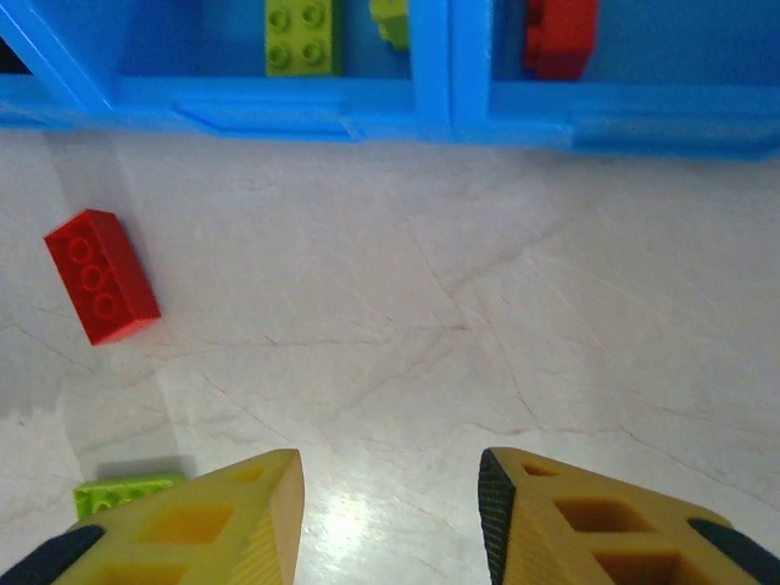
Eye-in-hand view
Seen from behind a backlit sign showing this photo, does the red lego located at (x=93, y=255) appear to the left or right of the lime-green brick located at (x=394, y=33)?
right
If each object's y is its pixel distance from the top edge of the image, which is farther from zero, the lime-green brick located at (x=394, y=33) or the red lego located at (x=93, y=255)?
the red lego
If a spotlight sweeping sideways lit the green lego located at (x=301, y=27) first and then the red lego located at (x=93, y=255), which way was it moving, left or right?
left
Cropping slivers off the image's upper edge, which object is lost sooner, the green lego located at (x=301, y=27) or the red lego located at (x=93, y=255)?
the green lego
